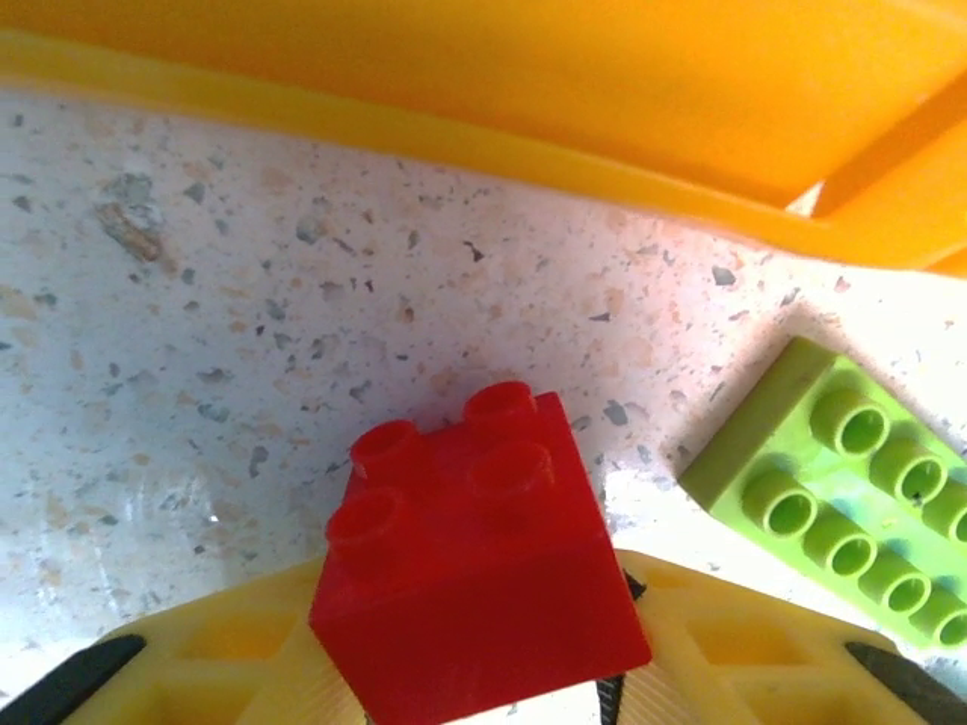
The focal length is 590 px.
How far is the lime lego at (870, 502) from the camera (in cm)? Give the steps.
Physical span ≈ 3.1 cm
Opposite edges: (809, 577), (929, 430)
Span in the image = √((929 − 809)² + (577 − 430)²) = 190 px
Depth = focal length × physical span ÷ span in the image = 590 × 3.1 ÷ 190 = 9.6 cm
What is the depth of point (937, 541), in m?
0.102
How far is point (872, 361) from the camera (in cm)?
9.9
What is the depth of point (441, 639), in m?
0.062
